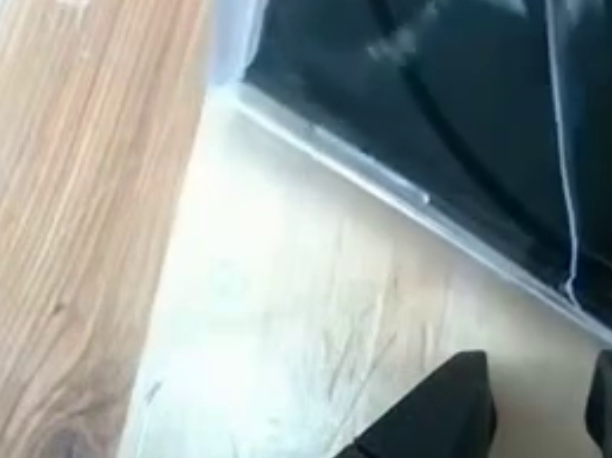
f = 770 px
distance from the surface at (537, 454) to the surface at (587, 442):
0.7 cm
camera range to the surface at (17, 20):
13.7 cm
lens-to-surface at (131, 79) distance:
12.8 cm
camera range to the surface at (537, 454):
9.5 cm
the surface at (329, 246) depth (from camera):
11.1 cm
d(the surface at (17, 20), the surface at (46, 41)):
0.7 cm
the surface at (46, 41) distance from viewpoint:
13.4 cm
3D distance between the surface at (497, 164) and the surface at (329, 246):
2.7 cm
